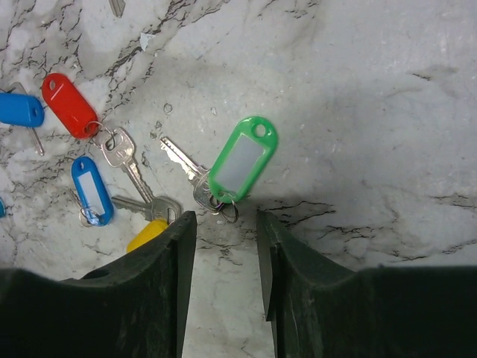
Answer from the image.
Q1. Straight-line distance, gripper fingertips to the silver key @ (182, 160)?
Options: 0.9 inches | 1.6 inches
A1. 1.6 inches

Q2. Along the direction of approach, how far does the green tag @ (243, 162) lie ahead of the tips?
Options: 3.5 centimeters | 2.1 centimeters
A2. 2.1 centimeters

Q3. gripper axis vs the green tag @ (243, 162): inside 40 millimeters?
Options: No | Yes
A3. Yes

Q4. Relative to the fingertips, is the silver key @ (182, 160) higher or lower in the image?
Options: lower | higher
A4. higher

